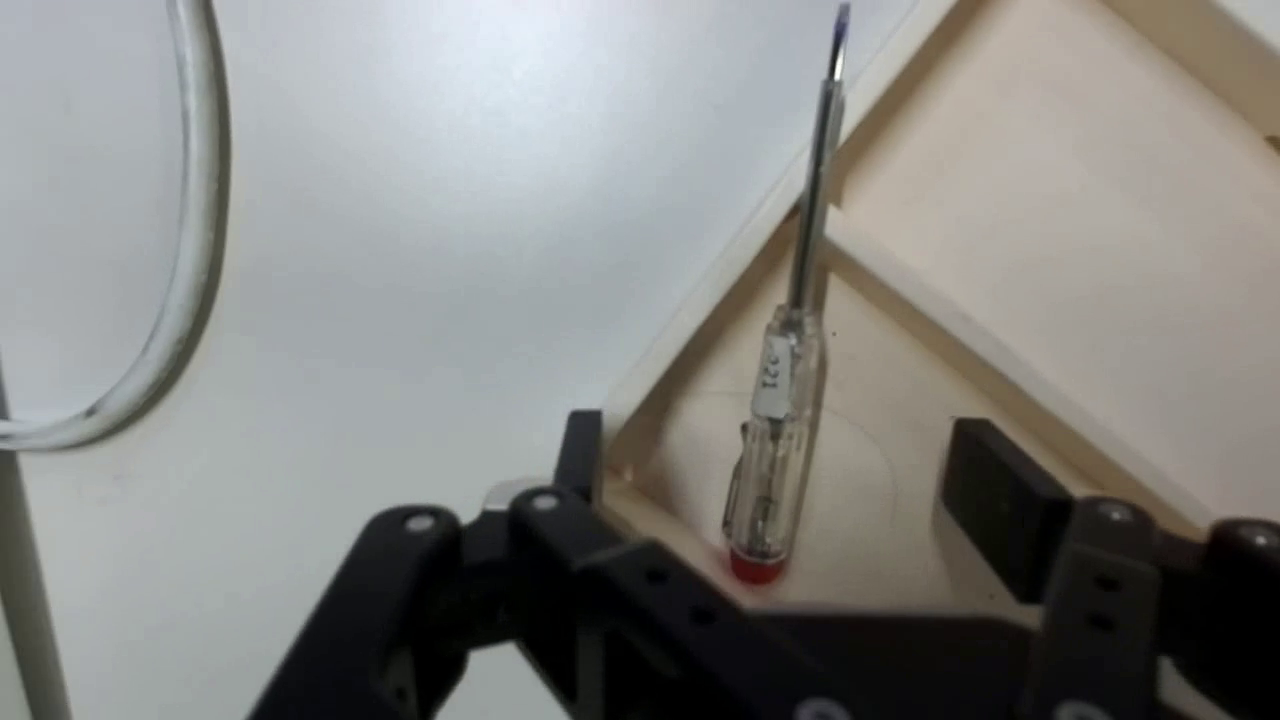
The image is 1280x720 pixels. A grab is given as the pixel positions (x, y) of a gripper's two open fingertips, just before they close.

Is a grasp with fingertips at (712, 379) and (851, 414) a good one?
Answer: Yes

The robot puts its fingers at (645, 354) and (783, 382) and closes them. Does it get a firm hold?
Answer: No

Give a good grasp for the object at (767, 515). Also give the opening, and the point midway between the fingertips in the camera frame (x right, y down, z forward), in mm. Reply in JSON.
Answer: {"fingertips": [[714, 358], [855, 381]], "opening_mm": 38, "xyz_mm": [38, 2, 196]}

